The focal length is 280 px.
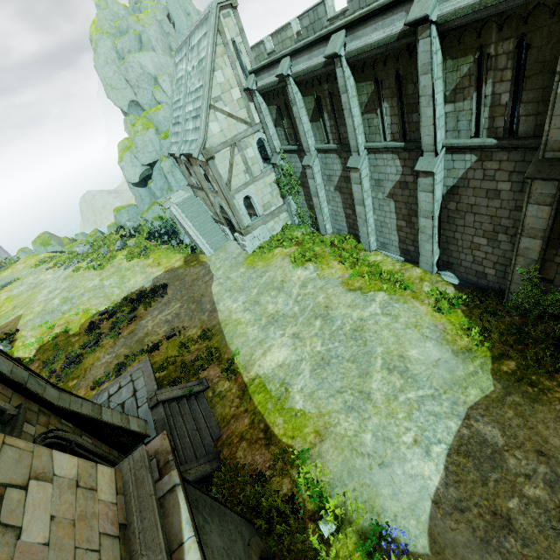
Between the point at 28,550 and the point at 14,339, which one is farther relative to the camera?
the point at 14,339

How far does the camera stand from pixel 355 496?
783 cm

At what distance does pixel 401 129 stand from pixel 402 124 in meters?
0.15

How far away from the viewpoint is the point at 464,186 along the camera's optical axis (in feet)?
33.9

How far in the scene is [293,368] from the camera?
455 inches

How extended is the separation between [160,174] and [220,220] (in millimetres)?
12465

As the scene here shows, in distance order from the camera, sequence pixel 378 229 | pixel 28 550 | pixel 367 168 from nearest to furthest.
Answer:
pixel 28 550 < pixel 367 168 < pixel 378 229

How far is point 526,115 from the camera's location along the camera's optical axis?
793 cm

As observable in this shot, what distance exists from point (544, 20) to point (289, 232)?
48.9ft

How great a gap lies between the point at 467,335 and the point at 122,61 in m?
36.4

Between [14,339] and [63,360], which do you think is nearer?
[63,360]

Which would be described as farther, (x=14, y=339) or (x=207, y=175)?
(x=14, y=339)

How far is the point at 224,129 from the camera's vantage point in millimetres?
17219

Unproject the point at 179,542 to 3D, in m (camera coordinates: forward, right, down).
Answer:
(4.09, -1.46, 3.84)

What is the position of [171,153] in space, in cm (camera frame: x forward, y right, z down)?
(2236, -870, -1010)

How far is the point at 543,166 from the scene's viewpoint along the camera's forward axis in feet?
25.7

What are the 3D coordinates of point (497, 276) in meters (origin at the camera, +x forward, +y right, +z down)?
(11.04, 8.57, -0.16)

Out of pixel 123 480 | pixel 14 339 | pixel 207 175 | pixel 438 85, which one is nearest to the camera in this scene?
pixel 123 480

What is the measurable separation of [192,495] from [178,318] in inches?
541

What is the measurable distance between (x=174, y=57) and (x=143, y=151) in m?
10.0

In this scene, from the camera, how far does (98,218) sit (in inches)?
2955

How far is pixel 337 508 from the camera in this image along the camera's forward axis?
25.5ft

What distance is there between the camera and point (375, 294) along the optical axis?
13102 millimetres
